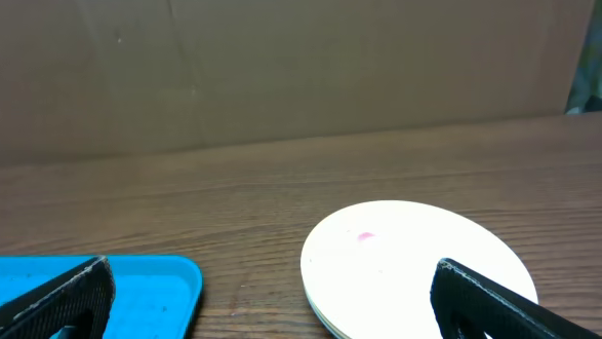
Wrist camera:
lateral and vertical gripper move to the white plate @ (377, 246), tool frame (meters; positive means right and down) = +0.11, +0.15
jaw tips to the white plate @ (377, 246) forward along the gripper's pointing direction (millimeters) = 194
